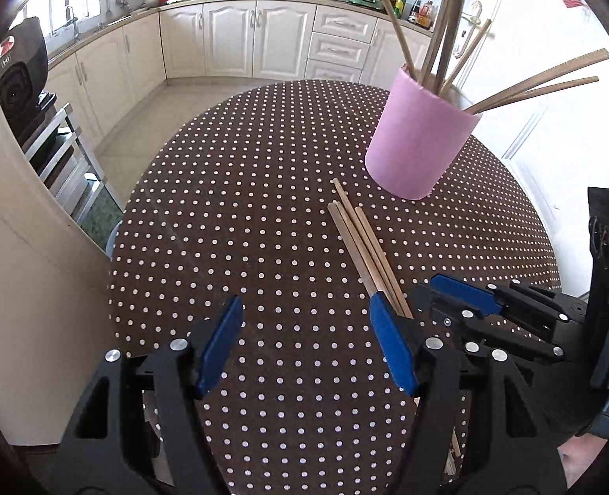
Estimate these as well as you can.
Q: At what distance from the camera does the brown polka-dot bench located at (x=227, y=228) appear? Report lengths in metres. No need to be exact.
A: Estimated at 0.17 m.
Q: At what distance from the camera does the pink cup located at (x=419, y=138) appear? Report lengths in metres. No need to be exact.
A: Estimated at 0.15 m.
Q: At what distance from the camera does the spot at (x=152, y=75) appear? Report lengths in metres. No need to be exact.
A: Estimated at 1.20 m.
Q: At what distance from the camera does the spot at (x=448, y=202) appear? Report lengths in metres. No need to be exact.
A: Estimated at 0.22 m.
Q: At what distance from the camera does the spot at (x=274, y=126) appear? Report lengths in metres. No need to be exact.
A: Estimated at 0.23 m.
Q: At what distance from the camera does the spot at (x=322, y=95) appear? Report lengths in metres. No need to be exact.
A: Estimated at 0.29 m.
